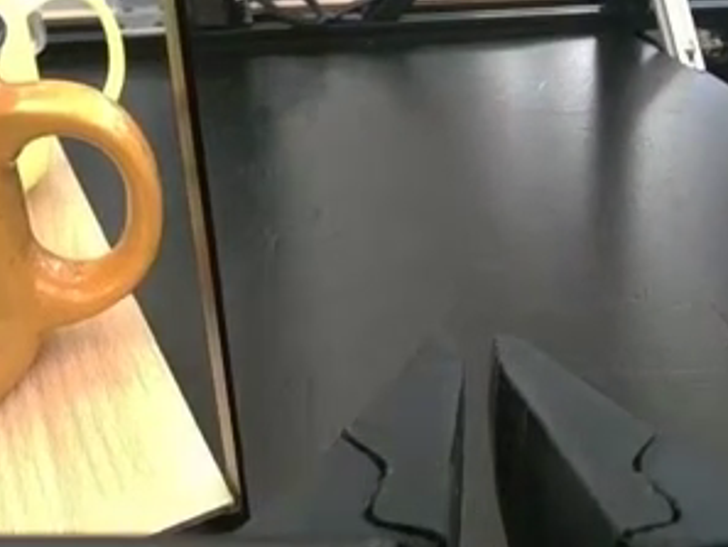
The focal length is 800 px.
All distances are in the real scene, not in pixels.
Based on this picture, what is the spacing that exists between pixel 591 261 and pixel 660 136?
16.1 centimetres

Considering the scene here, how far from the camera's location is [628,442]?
0.237 ft

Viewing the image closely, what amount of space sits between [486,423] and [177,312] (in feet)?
0.452

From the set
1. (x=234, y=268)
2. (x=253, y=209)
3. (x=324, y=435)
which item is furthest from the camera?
(x=253, y=209)

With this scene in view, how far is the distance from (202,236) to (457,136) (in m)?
0.344

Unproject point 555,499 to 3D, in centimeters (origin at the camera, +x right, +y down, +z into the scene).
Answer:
(1.8, 2.1, 7.4)

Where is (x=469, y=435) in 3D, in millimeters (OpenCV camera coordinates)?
(36, 55, 273)

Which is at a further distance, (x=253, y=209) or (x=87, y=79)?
(x=87, y=79)

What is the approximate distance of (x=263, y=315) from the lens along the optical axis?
1.095ft

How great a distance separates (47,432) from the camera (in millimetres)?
221

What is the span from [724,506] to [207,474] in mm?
165

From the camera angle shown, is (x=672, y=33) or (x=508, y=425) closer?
(x=508, y=425)

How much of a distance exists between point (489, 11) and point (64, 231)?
48.0cm

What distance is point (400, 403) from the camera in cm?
8.3

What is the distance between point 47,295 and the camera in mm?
234

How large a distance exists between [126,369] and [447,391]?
0.176 metres

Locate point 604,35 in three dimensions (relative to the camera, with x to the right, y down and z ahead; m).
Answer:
(0.205, -0.203, 0.659)

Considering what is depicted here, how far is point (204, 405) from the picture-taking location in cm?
28.8

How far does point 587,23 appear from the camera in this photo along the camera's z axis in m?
0.675

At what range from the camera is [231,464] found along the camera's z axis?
0.640ft

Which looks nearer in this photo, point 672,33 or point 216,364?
point 216,364

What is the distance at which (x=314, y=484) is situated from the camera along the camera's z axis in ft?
0.219

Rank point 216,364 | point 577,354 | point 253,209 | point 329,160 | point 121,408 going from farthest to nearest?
point 329,160, point 253,209, point 577,354, point 121,408, point 216,364
